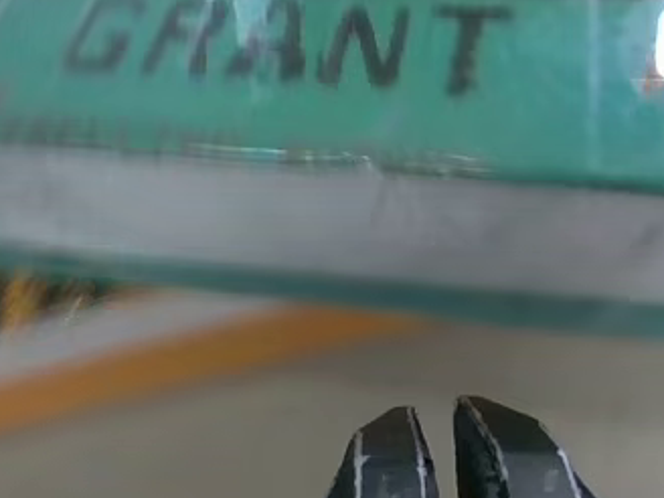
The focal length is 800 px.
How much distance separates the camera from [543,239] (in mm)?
90

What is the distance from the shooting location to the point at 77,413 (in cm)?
12.1

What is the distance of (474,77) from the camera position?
0.09m

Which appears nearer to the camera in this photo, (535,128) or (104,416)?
(535,128)

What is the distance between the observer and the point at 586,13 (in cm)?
9.5

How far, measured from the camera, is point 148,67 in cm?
10.2

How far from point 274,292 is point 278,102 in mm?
24

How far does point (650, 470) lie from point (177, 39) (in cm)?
8.5

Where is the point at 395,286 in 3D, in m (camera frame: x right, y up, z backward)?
(0.008, -0.005, -0.098)

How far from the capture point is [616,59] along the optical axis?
0.299ft

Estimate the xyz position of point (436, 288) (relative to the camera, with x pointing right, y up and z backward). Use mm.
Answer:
(13, -5, -96)

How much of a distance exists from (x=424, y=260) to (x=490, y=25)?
0.03 metres

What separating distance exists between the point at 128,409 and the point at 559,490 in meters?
0.07

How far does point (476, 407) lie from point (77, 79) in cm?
6.3

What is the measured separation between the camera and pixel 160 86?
10.0 centimetres

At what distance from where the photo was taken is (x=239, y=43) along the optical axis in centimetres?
10.1

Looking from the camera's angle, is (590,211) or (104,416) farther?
(104,416)

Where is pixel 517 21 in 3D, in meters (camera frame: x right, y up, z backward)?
(0.022, 0.026, -0.096)

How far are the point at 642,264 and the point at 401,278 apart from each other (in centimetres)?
2.8

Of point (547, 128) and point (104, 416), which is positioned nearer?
point (547, 128)

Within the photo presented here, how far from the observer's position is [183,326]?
0.11 m
